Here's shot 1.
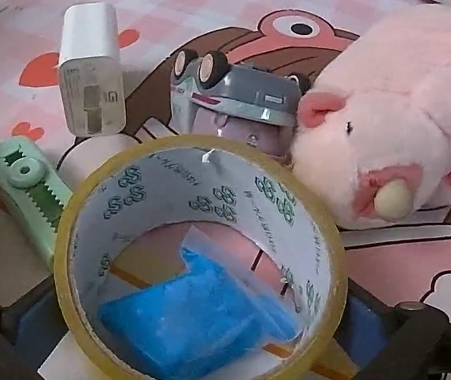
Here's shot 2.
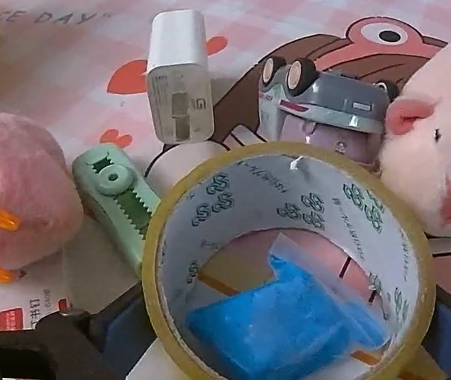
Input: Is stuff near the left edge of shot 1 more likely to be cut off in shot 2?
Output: No
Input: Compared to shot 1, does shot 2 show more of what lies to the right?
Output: No
